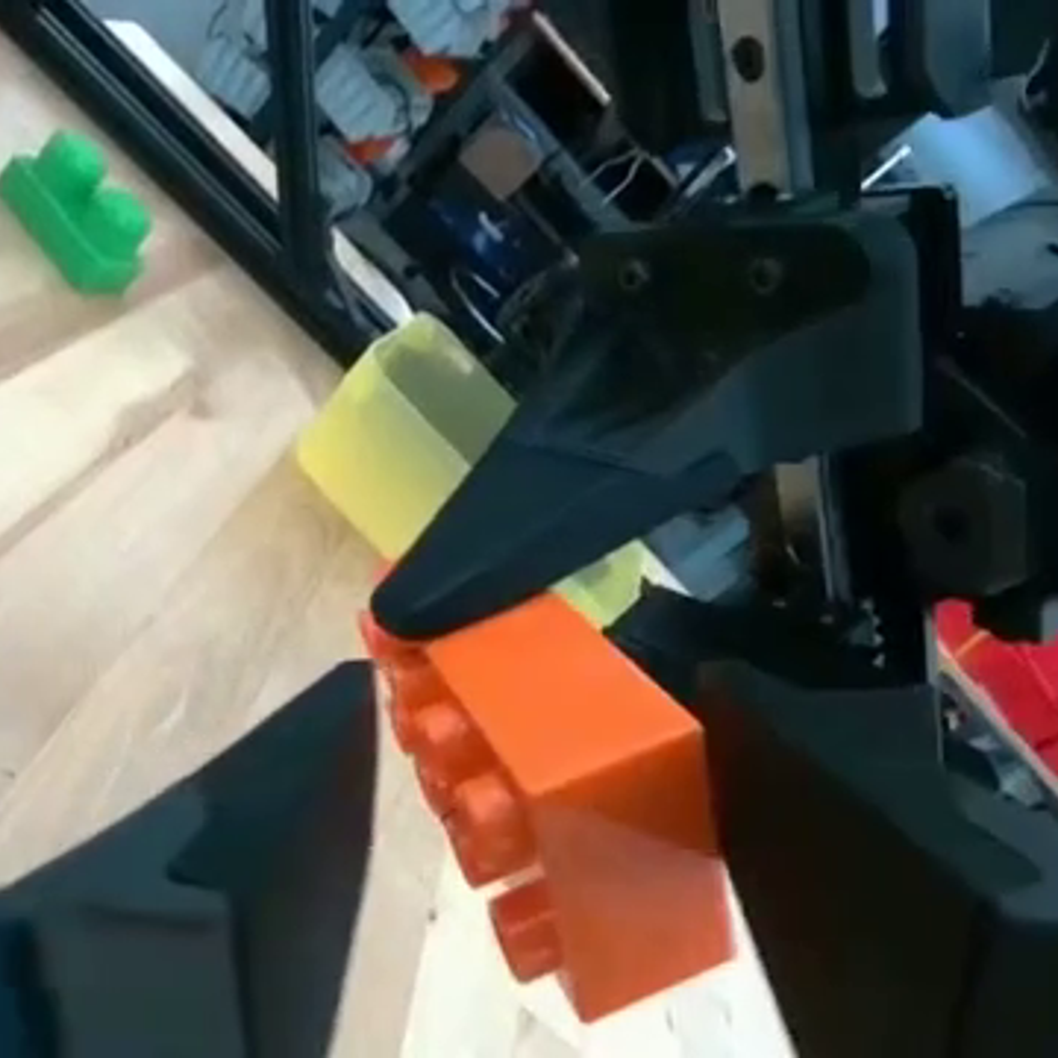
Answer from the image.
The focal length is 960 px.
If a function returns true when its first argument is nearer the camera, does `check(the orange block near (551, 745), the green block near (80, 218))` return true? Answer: Yes
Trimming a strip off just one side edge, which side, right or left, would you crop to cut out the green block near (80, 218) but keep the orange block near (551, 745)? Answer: Left
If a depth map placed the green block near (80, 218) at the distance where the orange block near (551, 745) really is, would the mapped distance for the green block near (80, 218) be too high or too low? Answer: Too low
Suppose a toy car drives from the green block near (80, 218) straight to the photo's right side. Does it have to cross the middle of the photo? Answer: Yes
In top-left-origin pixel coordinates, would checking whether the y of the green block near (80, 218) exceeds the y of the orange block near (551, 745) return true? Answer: No
